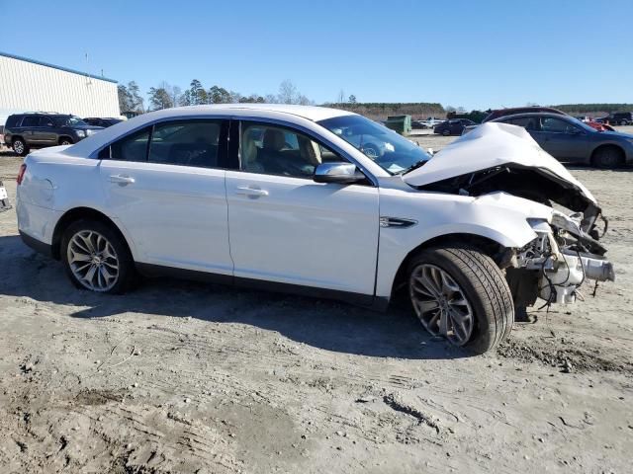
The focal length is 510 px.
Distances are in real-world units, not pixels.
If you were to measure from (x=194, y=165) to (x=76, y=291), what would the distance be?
1810 mm

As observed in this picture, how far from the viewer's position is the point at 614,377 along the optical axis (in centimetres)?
327

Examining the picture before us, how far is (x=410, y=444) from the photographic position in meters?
2.68

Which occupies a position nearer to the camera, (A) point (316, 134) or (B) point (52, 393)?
(B) point (52, 393)

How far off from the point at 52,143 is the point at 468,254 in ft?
72.1

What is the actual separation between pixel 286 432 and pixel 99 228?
2805 mm

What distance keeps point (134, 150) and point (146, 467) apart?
2.91 m

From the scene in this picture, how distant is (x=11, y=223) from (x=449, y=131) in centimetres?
4300

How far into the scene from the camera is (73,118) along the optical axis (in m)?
22.2

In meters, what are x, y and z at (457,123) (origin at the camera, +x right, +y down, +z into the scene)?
(12.75, -10.24, 46.19)

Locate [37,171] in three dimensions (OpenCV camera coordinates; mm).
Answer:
(-2680, -631, 4898)

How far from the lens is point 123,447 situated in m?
2.69

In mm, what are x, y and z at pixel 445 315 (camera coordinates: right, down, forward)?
(927, 565, 3670)

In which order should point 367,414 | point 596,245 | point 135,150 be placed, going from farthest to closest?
point 135,150 > point 596,245 > point 367,414

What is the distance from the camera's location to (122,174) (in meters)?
4.47

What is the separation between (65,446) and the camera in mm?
2713

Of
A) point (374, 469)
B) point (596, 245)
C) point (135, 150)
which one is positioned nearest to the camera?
point (374, 469)

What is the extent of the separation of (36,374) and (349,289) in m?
2.25

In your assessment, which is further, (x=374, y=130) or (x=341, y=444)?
(x=374, y=130)

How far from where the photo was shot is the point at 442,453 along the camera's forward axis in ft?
8.54

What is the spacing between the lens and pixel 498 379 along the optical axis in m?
3.26

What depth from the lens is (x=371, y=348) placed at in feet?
12.2

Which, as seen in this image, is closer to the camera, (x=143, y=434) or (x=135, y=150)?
(x=143, y=434)
